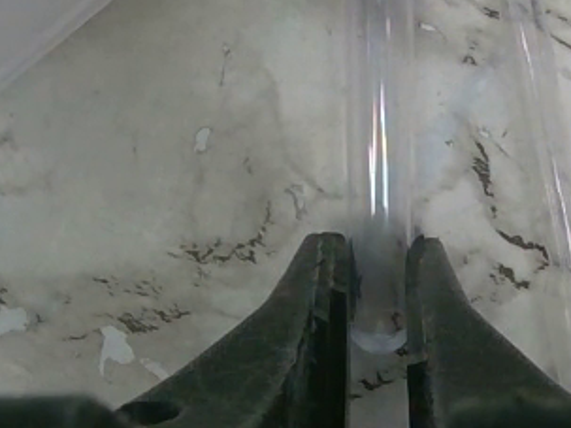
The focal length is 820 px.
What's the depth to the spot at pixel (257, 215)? 157 mm
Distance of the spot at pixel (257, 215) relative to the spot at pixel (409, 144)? 32 mm
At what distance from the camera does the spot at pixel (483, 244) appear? 150 mm
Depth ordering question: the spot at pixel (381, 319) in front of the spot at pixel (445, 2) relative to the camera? Yes
